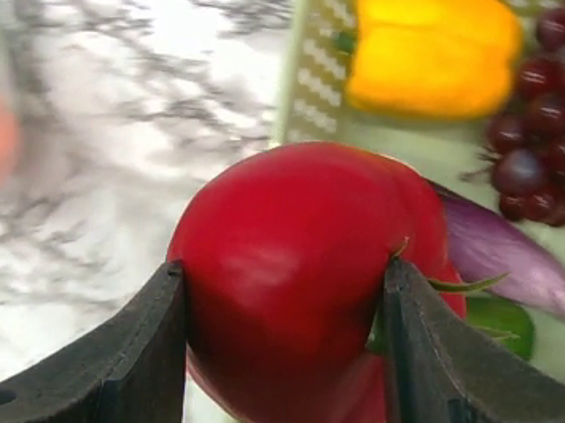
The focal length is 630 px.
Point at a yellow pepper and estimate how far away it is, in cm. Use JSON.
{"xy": [438, 43], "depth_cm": 28.7}
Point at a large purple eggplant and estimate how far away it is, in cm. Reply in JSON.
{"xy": [487, 245], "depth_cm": 29.8}
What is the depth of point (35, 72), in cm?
43.6
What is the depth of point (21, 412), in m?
0.066
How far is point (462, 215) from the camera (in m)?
0.304
